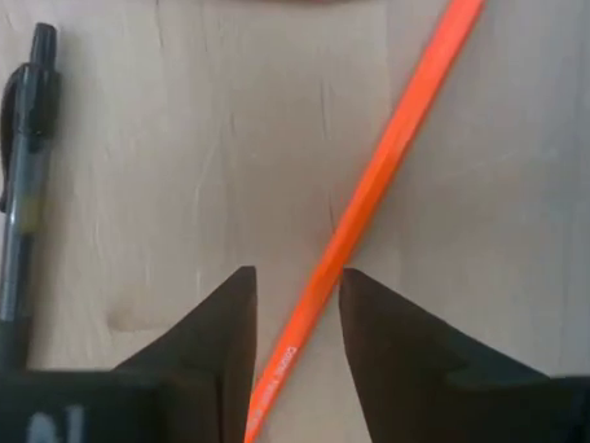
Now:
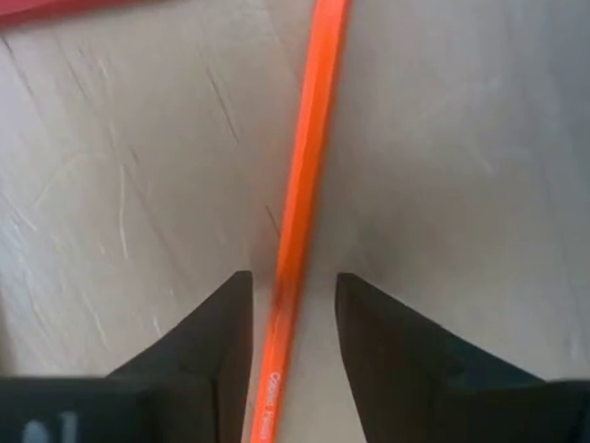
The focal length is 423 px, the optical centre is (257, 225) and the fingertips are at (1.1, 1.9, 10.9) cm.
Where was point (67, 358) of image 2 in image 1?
[109, 289]
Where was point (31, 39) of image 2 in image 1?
out of view
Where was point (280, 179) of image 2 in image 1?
[348, 181]
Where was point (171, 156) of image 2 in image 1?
[264, 135]
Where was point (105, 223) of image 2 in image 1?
[186, 176]
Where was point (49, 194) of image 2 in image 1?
[146, 136]
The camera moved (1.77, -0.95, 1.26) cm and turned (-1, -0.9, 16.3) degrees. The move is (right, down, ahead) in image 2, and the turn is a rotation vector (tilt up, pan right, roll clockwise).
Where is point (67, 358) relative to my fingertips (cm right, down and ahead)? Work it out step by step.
Match in image 1: (109, 289)
Lens distortion: small
Without the rotation = (109, 289) rotated by (1, 0.9, -16.3) degrees = (139, 319)
Shift in x = 139 − 67 = 72 px
Pixels from centre = 139 − 257 = -118 px
Depth = (focal length × move right − pixels from centre × move ahead) / shift = (423 × 1.77 − (-118) × 1.26) / 72 = (748.71 − (-148.68)) / 72 = 897.39 / 72 = 12.5 cm
Right of the camera = (x − centre x) × depth / focal length = (67 − 257) × 12.5 / 423 = -5.6 cm
Down from the camera = (y − centre y) × depth / focal length = (358 − 225) × 12.5 / 423 = 3.9 cm
From the fingertips = (right, down, depth) − fingertips = (-5.6, 3.9, 12.5) − (1.1, 1.9, 10.9) = (-6.7, 2.0, 1.6) cm
Is that point where the fingertips would close? no
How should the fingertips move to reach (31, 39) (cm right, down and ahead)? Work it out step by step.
Match in image 1: out of view, so can't triangulate
Estimated depth ≈ 9.6 cm
Right of the camera = (x − centre x) × depth / focal length = (31 − 257) × 9.6 / 423 = -5.1 cm
Down from the camera = (y − centre y) × depth / focal length = (39 − 225) × 9.6 / 423 = -4.2 cm
From the fingertips = (right, down, depth) − fingertips = (-5.1, -4.2, 9.6) − (1.1, 1.9, 10.9) = (-6.2, -6.1, -1.3) cm
Is that point where the fingertips would close? no
